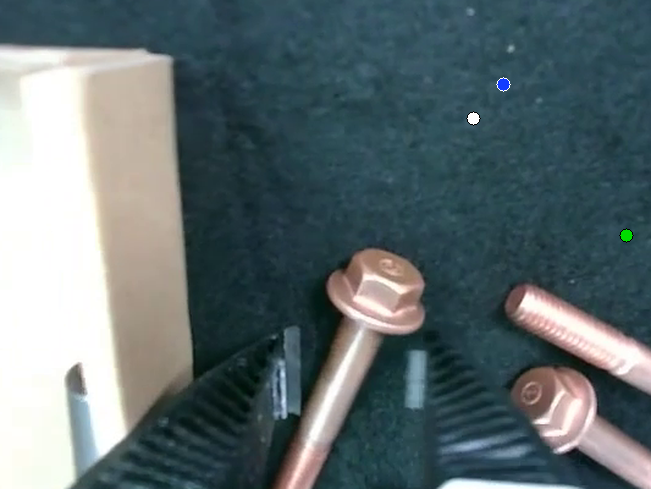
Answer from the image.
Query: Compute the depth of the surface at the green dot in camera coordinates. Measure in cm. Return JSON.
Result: {"result_cm": 12.2}
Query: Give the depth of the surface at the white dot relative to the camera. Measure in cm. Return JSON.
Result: {"result_cm": 11.3}
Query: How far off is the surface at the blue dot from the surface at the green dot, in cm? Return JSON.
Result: {"result_cm": 4.5}
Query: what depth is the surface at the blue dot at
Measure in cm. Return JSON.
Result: {"result_cm": 11.0}
